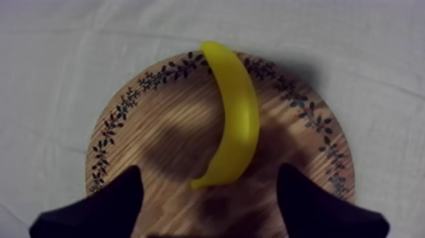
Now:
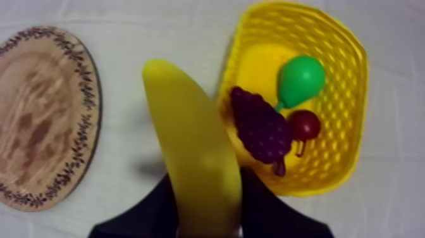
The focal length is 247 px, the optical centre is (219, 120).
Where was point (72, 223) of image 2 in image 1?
out of view
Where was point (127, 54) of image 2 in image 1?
[383, 131]
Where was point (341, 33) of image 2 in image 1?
out of view
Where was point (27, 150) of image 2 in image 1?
out of view
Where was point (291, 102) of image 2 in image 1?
out of view
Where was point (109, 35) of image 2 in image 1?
[360, 98]
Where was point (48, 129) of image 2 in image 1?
[262, 224]
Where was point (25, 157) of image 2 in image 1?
out of view
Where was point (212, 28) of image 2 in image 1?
out of view
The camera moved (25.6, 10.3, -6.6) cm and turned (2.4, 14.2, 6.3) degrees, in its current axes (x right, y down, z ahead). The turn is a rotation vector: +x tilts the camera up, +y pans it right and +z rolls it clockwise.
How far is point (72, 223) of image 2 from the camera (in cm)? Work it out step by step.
Same point in image 1: out of view, so can't triangulate
Depth ≈ 29.7 cm
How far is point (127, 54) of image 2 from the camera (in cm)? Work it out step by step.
Same point in image 1: (383, 131)
Lens distortion: too large to triangulate
Depth ≈ 33.4 cm
